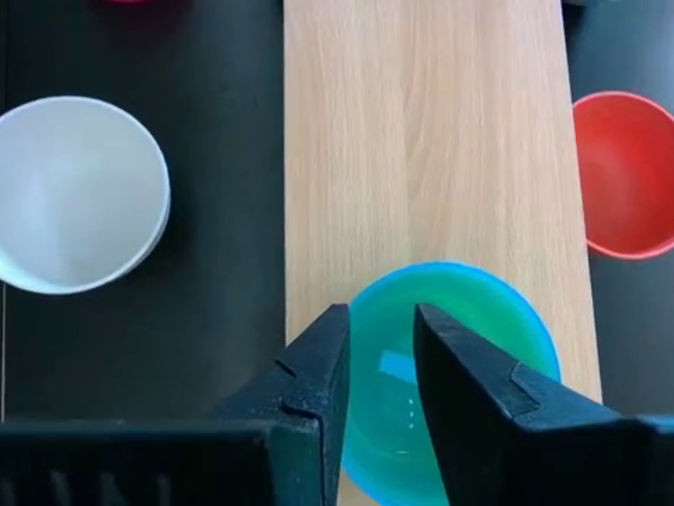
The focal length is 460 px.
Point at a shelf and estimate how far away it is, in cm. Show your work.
Location: (421, 141)
Opposite edges: (285, 201), (578, 199)
Apparent span = √((578 - 285)² + (201 - 199)²) = 293 px
Real span ≈ 19.1 cm
Distance from the camera = focal length × real span / apparent span = 460 × 19.1 / 293 = 30.0 cm
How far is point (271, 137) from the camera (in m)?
0.430
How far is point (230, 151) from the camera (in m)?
0.424
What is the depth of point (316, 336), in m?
0.087
